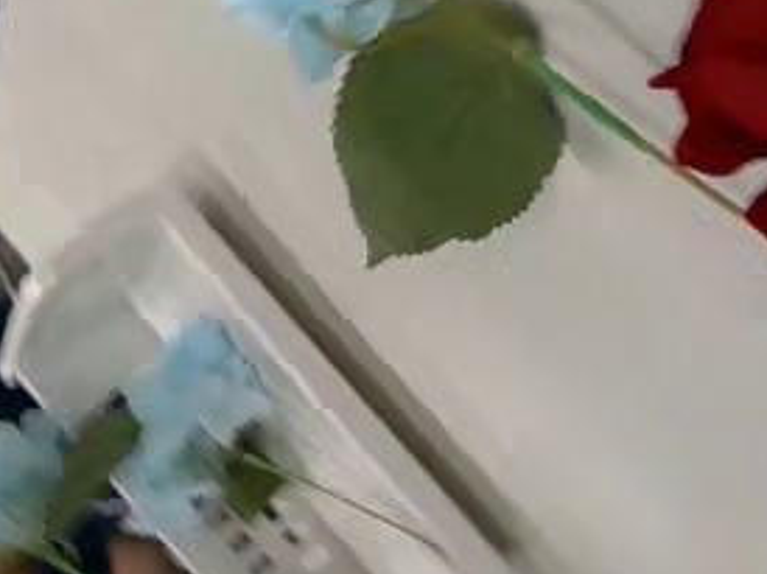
> depth from camera for the leaf at (443, 124)
About 39.8 cm.
> To grasp the leaf at (443, 124), what opening width is needed?
About 8.0 cm.
